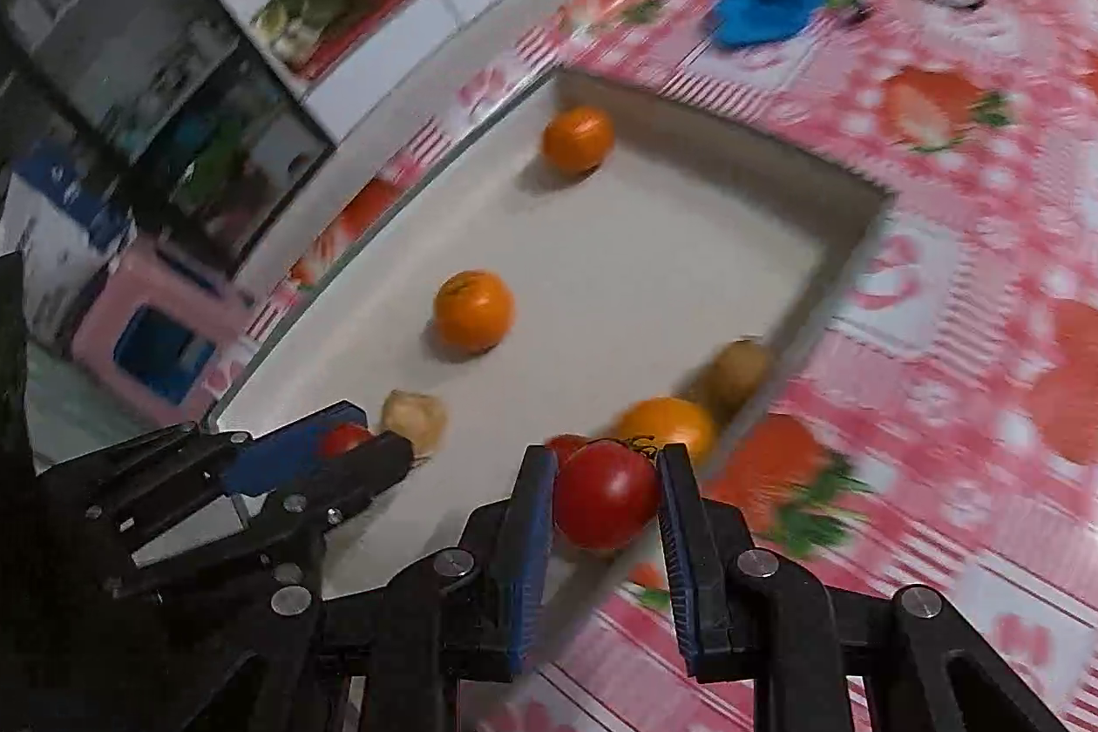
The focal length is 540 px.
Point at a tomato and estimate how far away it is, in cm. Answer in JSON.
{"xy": [607, 483], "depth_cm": 11.4}
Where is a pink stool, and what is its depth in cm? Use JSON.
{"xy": [162, 287], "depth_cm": 81.8}
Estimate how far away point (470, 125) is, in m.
0.310
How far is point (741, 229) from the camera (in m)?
0.231
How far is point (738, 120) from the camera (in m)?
0.223
